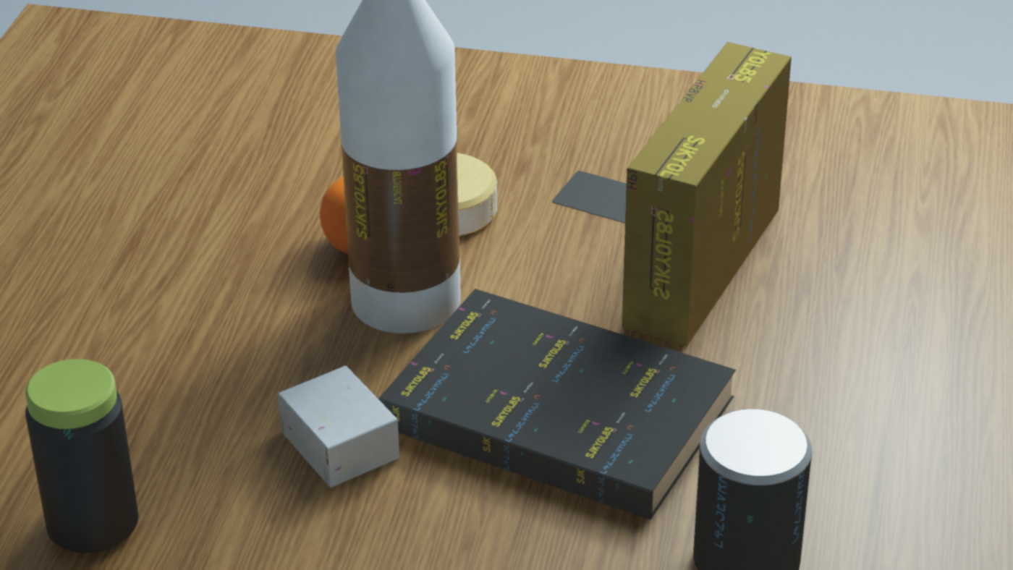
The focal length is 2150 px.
The can near x=751, y=492 and pixel x=642, y=447 sit about 0.16 m from each other.
The 3D distance between the jar near x=81, y=456 and pixel x=715, y=294 comes to 0.54 m.
The box near x=704, y=192 lies at roughly 1.61 m from the camera.
The camera sees pixel x=715, y=294 at a depth of 1.71 m.
Comparing the can near x=751, y=492 with pixel x=642, y=288, the nearer to the camera is the can near x=751, y=492.
The range from the camera to the jar near x=81, y=456 is 1.44 m.
Pixel x=496, y=540 has a depth from the camera of 1.51 m.
